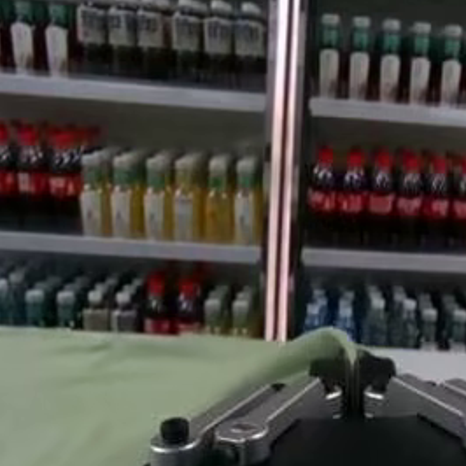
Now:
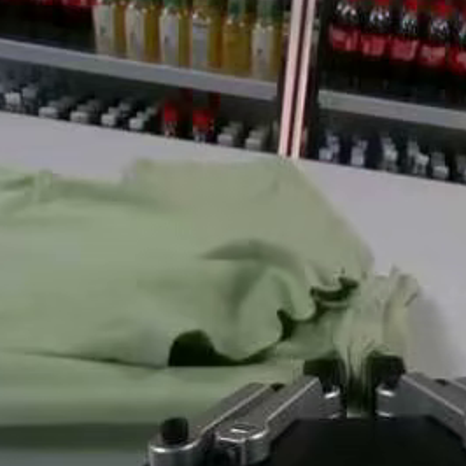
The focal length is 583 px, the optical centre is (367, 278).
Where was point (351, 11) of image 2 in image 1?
[327, 174]
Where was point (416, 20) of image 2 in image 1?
[389, 175]
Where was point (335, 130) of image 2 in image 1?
[321, 283]
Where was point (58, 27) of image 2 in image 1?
[47, 214]
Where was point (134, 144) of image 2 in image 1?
[117, 348]
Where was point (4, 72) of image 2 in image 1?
out of view
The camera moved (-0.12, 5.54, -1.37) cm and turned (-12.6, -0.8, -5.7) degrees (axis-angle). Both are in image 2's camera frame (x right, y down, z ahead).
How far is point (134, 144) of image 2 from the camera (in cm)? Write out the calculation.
In image 1: (117, 348)
Lens distortion: small
With the camera's turn undone = (117, 348) rotated by (12.6, 0.8, 5.7) degrees = (127, 195)
Disparity in y = 195 - 144 = 51 px
Pixels from centre = 195 - 278 = -83 px
Depth = (focal length × move down - pixels from centre × move ahead) / disparity = (583 × 5.54 - (-83) × (-1.37)) / 51 = (3229.82 - 113.71) / 51 = 3116.11 / 51 = 61.1 cm
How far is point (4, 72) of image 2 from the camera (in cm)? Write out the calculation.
In image 1: out of view, so can't triangulate
Depth ≈ 160.0 cm
